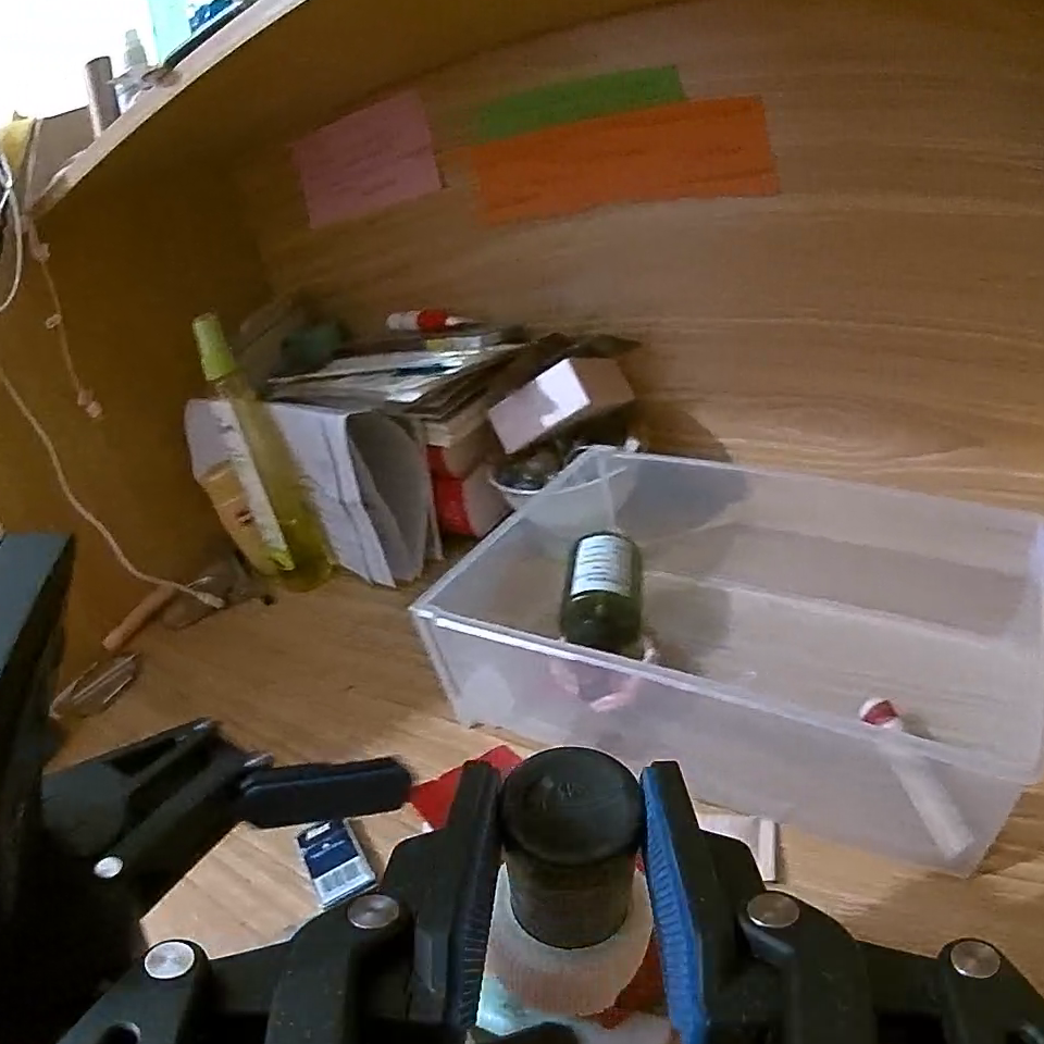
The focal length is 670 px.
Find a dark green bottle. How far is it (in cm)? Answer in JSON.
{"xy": [601, 593], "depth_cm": 32.3}
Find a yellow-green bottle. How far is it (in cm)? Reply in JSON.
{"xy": [260, 451], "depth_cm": 42.5}
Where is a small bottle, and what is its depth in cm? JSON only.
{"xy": [569, 875], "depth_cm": 10.5}
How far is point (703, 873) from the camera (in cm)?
8.6
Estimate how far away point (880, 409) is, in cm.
37.5
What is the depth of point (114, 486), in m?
0.456
